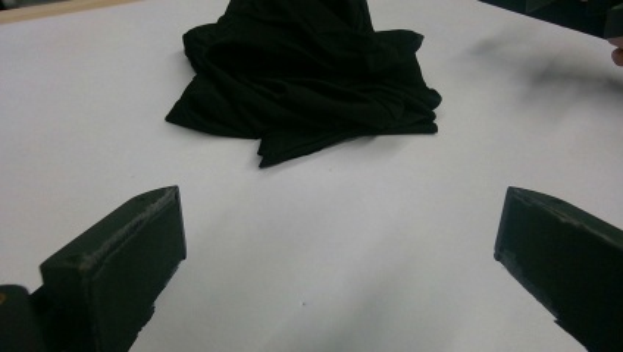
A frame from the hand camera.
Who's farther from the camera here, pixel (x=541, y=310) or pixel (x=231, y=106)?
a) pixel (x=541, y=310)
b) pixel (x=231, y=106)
b
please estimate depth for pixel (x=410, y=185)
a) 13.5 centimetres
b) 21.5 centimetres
b
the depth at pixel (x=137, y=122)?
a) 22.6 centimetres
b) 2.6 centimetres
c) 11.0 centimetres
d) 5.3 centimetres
a
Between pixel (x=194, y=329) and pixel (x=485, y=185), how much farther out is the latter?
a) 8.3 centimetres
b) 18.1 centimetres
a
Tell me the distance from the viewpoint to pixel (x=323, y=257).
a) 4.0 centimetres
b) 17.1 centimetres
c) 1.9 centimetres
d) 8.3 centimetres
b
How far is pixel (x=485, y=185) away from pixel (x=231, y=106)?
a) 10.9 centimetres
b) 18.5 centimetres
b
